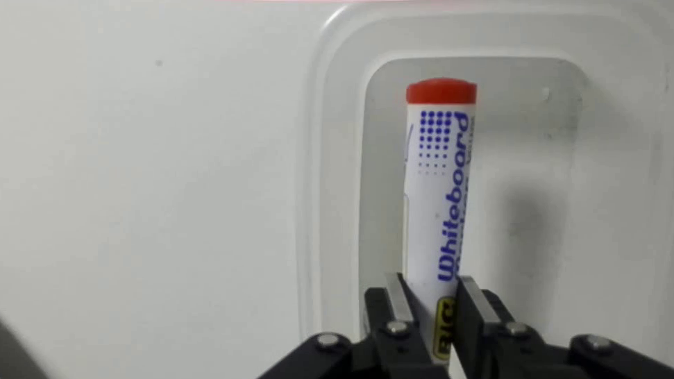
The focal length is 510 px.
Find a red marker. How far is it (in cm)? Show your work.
Location: (443, 180)
Opposite edges: (404, 219), (465, 221)
Apparent span = √((465 − 404)² + (221 − 219)²) = 61 px
True span ≈ 1.8 cm
Distance = focal length × true span / apparent span = 510 × 1.8 / 61 = 15.0 cm
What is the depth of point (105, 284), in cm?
25.8
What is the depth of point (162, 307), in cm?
25.8
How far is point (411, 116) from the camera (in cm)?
14.9
